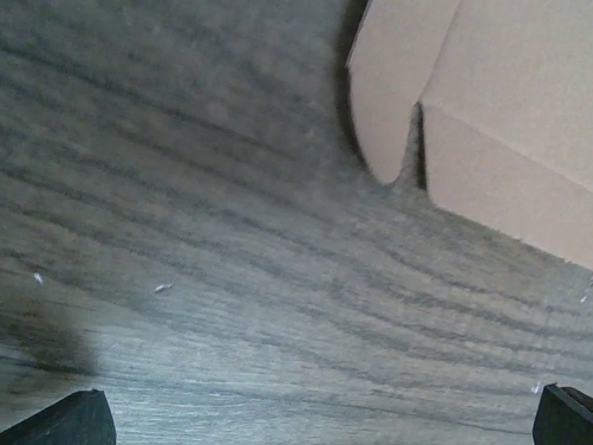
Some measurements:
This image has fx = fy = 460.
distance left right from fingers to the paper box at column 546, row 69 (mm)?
right 78
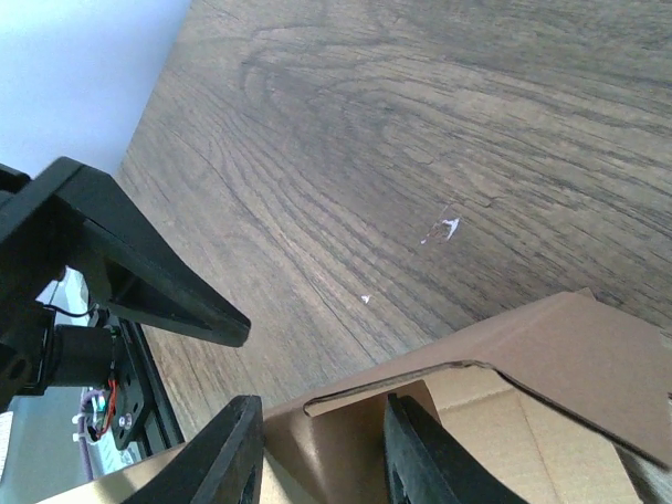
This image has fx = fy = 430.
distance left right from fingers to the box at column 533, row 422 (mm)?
right 87
